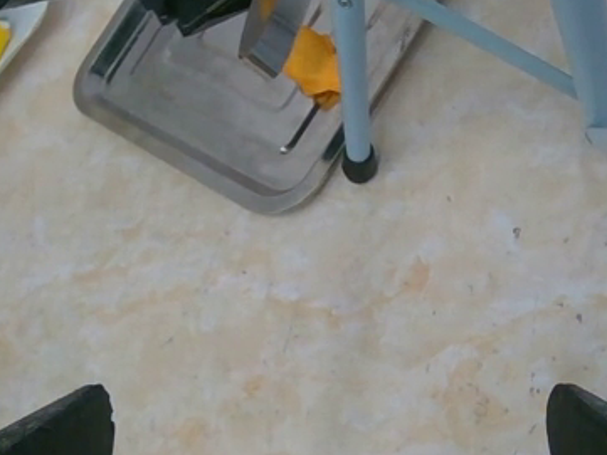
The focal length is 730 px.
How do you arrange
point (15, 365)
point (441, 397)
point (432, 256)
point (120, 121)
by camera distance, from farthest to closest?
1. point (120, 121)
2. point (15, 365)
3. point (432, 256)
4. point (441, 397)

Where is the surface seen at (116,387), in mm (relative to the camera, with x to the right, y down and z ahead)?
(-118, 102, 462)

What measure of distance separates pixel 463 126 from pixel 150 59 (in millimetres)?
264

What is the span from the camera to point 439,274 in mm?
383

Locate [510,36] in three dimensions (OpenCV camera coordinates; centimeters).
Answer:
(11.9, -10.9, 42.0)

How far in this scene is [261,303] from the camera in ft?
1.417

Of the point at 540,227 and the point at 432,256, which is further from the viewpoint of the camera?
the point at 432,256

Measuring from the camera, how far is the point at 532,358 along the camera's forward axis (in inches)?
13.44

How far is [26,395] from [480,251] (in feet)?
1.060

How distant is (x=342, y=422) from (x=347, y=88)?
0.559ft

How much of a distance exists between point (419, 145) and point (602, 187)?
0.351 feet

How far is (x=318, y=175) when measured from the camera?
1.438ft

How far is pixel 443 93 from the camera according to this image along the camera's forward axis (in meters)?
0.427

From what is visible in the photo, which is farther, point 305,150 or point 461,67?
point 305,150

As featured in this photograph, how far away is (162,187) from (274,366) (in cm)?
16.6

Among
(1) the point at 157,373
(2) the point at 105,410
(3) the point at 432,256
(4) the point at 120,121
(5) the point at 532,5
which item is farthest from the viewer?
(4) the point at 120,121

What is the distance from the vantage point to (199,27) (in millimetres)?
402

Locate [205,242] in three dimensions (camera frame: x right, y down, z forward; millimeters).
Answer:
(-61, 10, 471)

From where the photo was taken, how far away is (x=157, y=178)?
1.691 feet

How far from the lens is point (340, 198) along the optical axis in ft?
1.422

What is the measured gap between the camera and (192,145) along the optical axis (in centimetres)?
50.8

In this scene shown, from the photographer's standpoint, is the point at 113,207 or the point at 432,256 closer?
the point at 432,256

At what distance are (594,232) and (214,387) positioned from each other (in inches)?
9.00
